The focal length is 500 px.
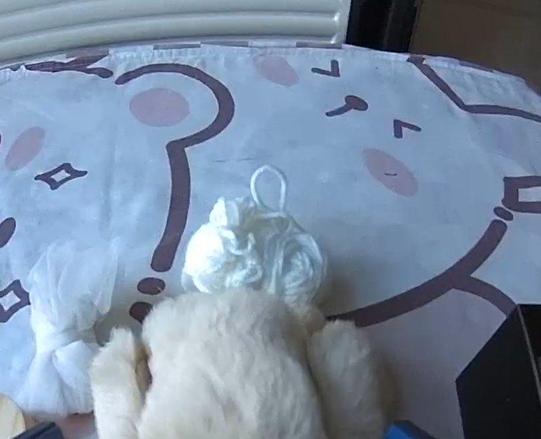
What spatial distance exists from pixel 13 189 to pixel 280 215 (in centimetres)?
19.6

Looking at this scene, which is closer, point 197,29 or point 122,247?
point 122,247

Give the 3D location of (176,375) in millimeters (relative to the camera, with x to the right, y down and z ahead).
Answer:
(-32, 53, 162)

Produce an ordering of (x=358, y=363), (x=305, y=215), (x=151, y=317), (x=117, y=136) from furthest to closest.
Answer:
(x=117, y=136), (x=305, y=215), (x=151, y=317), (x=358, y=363)

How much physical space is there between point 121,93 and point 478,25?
889 mm

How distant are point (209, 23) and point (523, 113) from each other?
0.29 metres

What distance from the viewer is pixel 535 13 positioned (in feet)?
3.58

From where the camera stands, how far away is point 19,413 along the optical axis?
0.18 m

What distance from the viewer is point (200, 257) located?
0.21m

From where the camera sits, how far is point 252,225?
221mm

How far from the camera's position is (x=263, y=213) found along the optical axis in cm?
22.7

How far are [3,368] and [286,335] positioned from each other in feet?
0.50

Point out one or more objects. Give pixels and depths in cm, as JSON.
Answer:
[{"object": "mitt", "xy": [238, 407], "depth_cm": 14.5}]

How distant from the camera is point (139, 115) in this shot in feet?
1.19

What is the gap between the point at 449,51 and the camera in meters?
0.85

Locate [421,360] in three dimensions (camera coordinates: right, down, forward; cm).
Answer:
(7.7, 6.9, 23.6)

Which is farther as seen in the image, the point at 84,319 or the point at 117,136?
the point at 117,136

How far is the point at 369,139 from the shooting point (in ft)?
1.16
